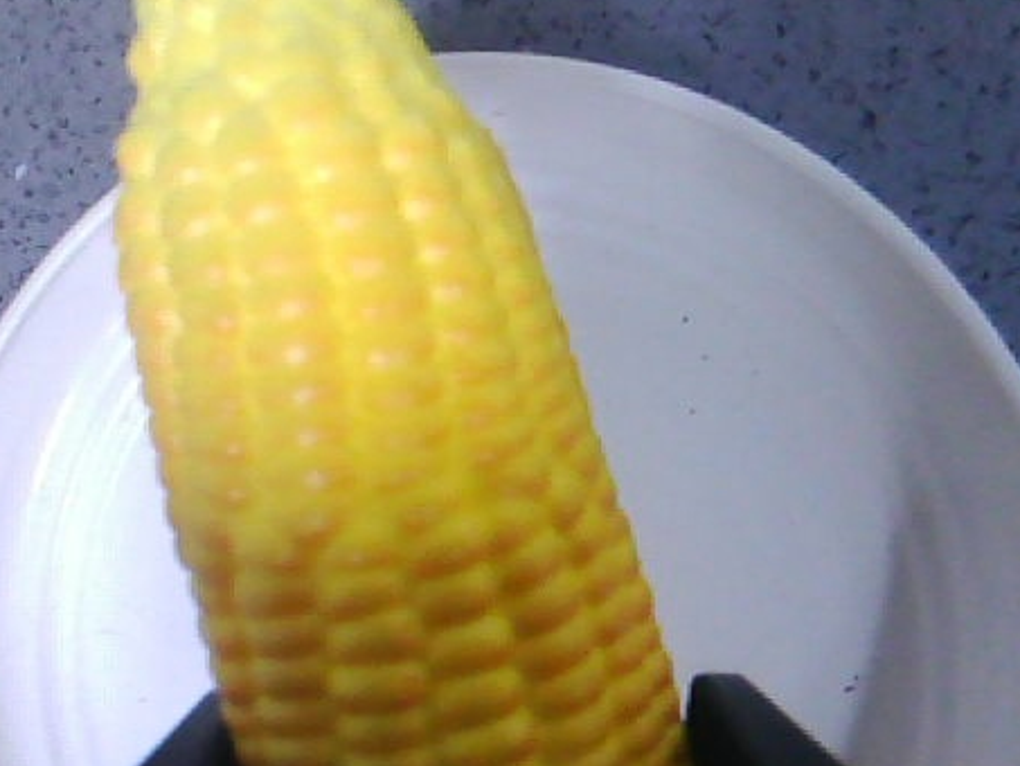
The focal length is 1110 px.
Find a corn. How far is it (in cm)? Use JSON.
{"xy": [404, 537], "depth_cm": 9.8}
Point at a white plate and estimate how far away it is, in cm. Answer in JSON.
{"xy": [845, 481], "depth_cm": 16.2}
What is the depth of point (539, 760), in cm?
9.8
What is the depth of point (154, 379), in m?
0.100
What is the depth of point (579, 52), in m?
0.185
